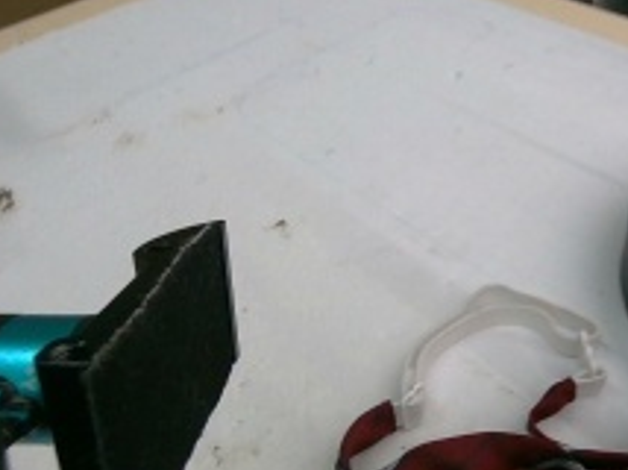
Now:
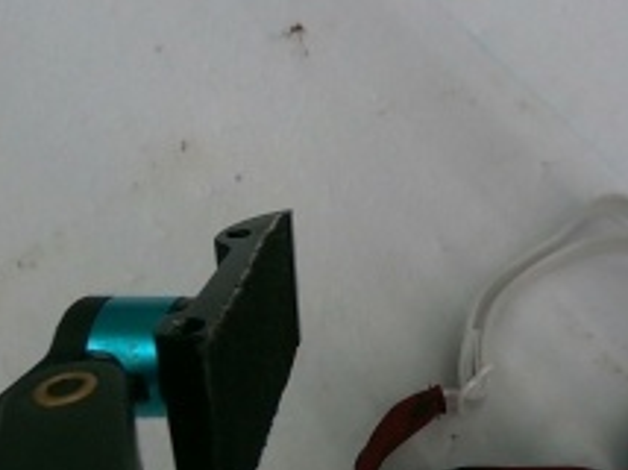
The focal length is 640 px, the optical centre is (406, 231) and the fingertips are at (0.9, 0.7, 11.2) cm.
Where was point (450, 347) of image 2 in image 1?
[395, 382]
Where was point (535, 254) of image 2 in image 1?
[446, 322]
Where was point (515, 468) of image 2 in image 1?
[444, 437]
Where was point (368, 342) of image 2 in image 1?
[341, 394]
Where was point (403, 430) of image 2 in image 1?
[367, 434]
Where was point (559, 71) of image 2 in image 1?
[453, 231]
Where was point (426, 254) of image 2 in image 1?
[376, 339]
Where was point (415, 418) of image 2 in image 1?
[374, 425]
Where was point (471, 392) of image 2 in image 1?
[410, 399]
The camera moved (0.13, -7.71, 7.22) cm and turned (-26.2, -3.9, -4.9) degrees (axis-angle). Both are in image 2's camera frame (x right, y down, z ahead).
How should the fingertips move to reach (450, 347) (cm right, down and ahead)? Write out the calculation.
Same point in image 1: (395, 382)
Lens distortion: small
With the camera's turn undone = (395, 382) rotated by (26.2, 3.9, 4.9) degrees = (439, 85)
Disparity in y = 85 − 347 = -262 px
Pixels from centre = 85 − 231 = -146 px
Depth = (focal length × move down − pixels from centre × move ahead) / disparity = (640 × (-7.71) − (-146) × 7.22) / (-262) = (-4934.4 − (-1054.12)) / (-262) = -3880.28 / (-262) = 14.8 cm
Right of the camera = (x − centre x) × depth / focal length = (450 − 406) × 14.8 / 640 = 1.0 cm
Down from the camera = (y − centre y) × depth / focal length = (347 − 231) × 14.8 / 640 = 2.7 cm
From the fingertips = (right, down, depth) − fingertips = (1.0, 2.7, 14.8) − (0.9, 0.7, 11.2) = (0.1, 2.0, 3.6) cm
Between the fingers? no
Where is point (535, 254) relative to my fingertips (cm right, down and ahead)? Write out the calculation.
Same point in image 1: (446, 322)
Lens distortion: small
With the camera's turn undone = (446, 322) rotated by (26.2, 3.9, 4.9) degrees = (498, 27)
Disparity in y = 27 − 254 = -227 px
Pixels from centre = 27 − 231 = -204 px
Depth = (focal length × move down − pixels from centre × move ahead) / disparity = (640 × (-7.71) − (-204) × 7.22) / (-227) = (-4934.4 − (-1472.88)) / (-227) = -3461.52 / (-227) = 15.2 cm
Right of the camera = (x − centre x) × depth / focal length = (535 − 406) × 15.2 / 640 = 3.1 cm
Down from the camera = (y − centre y) × depth / focal length = (254 − 231) × 15.2 / 640 = 0.5 cm
From the fingertips = (right, down, depth) − fingertips = (3.1, 0.5, 15.2) − (0.9, 0.7, 11.2) = (2.2, -0.2, 4.0) cm
Between the fingers? no
